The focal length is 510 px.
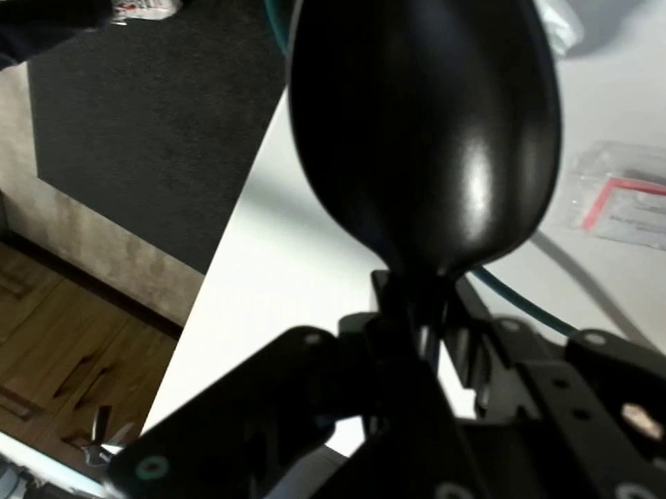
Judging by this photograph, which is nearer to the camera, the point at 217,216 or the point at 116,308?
the point at 217,216

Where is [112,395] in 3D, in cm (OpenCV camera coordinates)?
(-111.9, 74.2, 256.3)

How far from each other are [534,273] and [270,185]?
20.9cm

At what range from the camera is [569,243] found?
33.7 centimetres

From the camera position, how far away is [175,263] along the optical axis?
2.44m

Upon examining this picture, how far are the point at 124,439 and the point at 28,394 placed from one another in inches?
52.47

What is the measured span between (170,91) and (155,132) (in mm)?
220

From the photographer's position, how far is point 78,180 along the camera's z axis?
2169 mm

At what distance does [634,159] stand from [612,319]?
5.57 inches

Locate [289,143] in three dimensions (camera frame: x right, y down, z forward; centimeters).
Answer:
(-3.1, -7.6, 36.4)

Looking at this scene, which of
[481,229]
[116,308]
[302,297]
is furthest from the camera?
[116,308]

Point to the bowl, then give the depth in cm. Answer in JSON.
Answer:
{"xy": [425, 138], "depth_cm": 13.9}

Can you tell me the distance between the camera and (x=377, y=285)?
0.15 metres

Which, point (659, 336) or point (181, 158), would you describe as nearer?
point (659, 336)

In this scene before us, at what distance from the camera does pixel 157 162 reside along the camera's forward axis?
1882 mm

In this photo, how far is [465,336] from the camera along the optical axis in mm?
143

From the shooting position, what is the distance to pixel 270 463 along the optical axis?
0.10 metres

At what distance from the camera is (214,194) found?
1901mm
